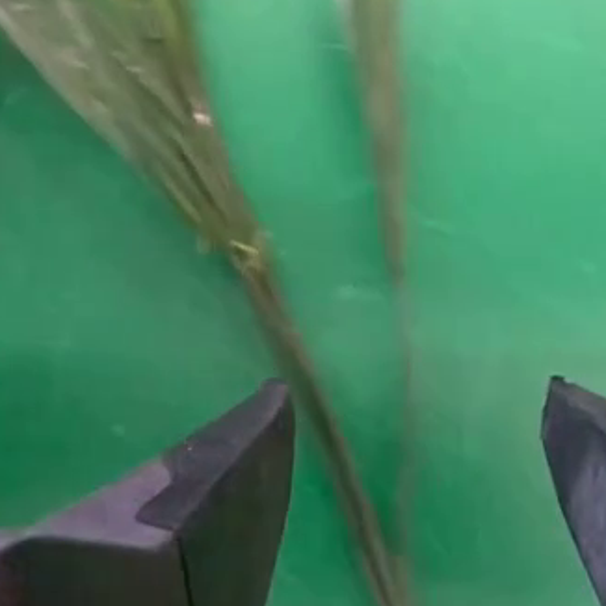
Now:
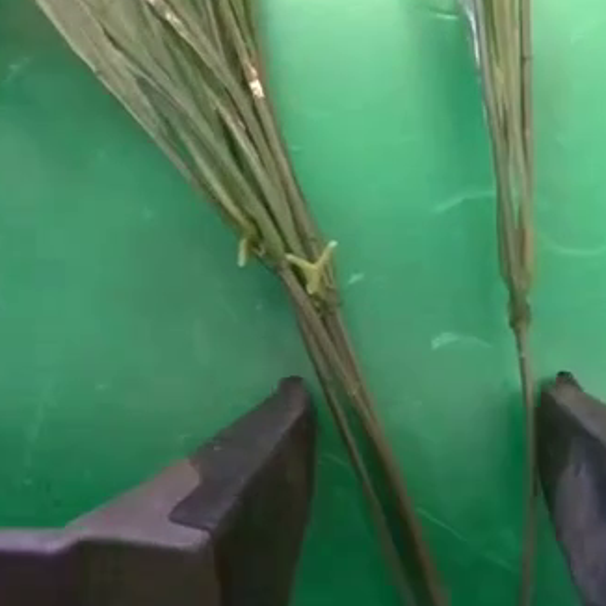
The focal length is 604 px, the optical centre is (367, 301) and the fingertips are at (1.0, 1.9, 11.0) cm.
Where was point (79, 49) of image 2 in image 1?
[71, 102]
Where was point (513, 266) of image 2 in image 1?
[391, 248]
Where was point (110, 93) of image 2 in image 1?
[96, 134]
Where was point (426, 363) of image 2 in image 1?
[339, 309]
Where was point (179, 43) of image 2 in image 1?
[141, 88]
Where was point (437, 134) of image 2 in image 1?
[342, 142]
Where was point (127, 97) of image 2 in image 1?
[110, 138]
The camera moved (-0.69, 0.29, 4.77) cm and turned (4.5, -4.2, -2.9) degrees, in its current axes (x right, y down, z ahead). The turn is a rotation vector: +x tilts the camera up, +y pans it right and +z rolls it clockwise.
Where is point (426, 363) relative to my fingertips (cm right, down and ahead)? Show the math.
In image 1: (339, 309)
Lens distortion: small
Corrected for the turn = (339, 309) rotated by (-4.5, 4.2, 2.9) degrees = (382, 356)
Disparity in x = 382 - 426 = -44 px
Pixels from centre = 382 - 367 = 15 px
Depth = (focal length * move right - pixels from centre * move ahead) / disparity = (604 * (-0.69) - 15 * 4.77) / (-44) = (-416.76 - 71.55) / (-44) = -488.31 / (-44) = 11.1 cm
Right of the camera = (x - centre x) * depth / focal length = (426 - 367) * 11.1 / 604 = 1.1 cm
Down from the camera = (y - centre y) * depth / focal length = (363 - 301) * 11.1 / 604 = 1.1 cm
Offset = (right, down, depth) - fingertips = (1.1, 1.1, 11.1) - (1.0, 1.9, 11.0) = (0.1, -0.8, 0.1) cm
If I closed now, would that point be between the fingertips? yes
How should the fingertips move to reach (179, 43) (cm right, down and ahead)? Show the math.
In image 1: (141, 88)
Lens distortion: small
Corrected for the turn = (141, 88) rotated by (-4.5, 4.2, 2.9) degrees = (204, 135)
Disparity in y = 135 - 43 = 92 px
Pixels from centre = 135 - 301 = -166 px
Depth = (focal length * move down - pixels from centre * move ahead) / disparity = (604 * 0.29 - (-166) * 4.77) / 92 = (175.16 - (-791.82)) / 92 = 966.98 / 92 = 10.5 cm
Right of the camera = (x - centre x) * depth / focal length = (179 - 367) * 10.5 / 604 = -3.3 cm
Down from the camera = (y - centre y) * depth / focal length = (43 - 301) * 10.5 / 604 = -4.5 cm
Offset = (right, down, depth) - fingertips = (-3.3, -4.5, 10.5) - (1.0, 1.9, 11.0) = (-4.3, -6.4, -0.5) cm
If I closed now, would that point be between the fingertips? no
